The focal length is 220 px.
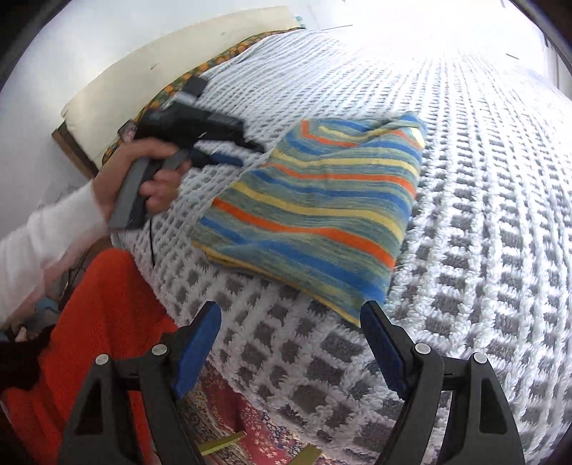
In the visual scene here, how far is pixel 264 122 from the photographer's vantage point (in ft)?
1.382

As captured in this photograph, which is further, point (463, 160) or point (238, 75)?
point (238, 75)

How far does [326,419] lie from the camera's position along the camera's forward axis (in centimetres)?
10.3

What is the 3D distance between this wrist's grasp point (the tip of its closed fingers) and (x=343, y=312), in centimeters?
3.7

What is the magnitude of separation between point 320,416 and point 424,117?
1.285ft

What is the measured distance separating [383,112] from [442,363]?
14.73 inches

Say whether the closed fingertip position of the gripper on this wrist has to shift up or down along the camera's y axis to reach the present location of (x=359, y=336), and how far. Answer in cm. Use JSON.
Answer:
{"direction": "down", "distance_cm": 2.2}

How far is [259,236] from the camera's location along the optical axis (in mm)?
206

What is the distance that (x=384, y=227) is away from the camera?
0.551ft

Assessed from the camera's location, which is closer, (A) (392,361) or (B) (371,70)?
(A) (392,361)

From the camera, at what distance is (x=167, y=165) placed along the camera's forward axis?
0.210 m

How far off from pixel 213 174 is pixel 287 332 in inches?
11.22

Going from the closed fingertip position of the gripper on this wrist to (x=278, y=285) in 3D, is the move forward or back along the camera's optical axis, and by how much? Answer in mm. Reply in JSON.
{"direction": "forward", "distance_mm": 42}

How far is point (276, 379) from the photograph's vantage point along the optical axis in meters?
0.130

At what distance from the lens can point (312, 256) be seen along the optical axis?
17.2 cm

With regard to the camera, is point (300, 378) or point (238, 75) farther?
point (238, 75)

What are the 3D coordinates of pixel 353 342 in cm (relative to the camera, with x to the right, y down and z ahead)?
(4.0, 6.2, 12.7)

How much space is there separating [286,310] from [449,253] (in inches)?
5.26

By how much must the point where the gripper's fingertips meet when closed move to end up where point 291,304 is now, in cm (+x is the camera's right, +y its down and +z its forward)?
(0.1, 0.7, 2.9)

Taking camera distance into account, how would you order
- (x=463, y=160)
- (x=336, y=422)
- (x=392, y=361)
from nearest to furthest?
1. (x=392, y=361)
2. (x=336, y=422)
3. (x=463, y=160)

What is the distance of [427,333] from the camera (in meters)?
0.112

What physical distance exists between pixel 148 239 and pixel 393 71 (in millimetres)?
725

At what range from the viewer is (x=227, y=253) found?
20.2 centimetres

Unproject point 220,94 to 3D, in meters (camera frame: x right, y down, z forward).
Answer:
(-0.215, -0.470, 0.547)

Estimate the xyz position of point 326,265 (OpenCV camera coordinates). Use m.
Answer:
(0.027, 0.015, 0.163)

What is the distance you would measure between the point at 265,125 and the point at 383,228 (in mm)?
360

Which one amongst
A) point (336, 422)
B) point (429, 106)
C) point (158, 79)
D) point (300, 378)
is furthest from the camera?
point (158, 79)
